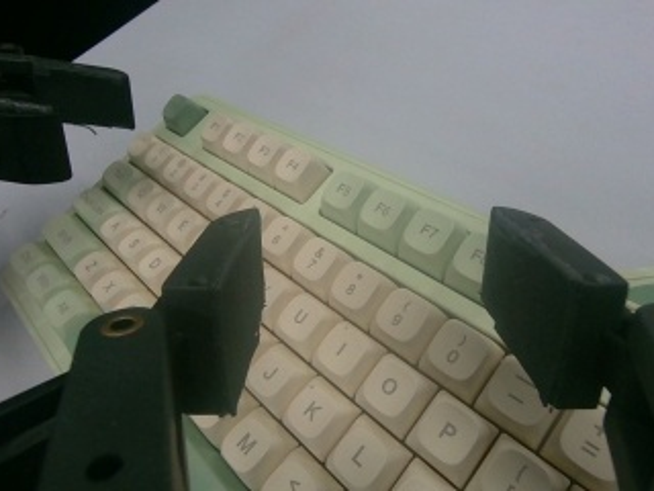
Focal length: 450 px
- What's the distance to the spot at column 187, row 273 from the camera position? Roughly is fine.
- Its depth is about 8cm.
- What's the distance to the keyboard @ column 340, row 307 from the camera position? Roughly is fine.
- Its depth is about 14cm.
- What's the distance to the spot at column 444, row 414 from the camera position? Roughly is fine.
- Its depth is about 11cm.
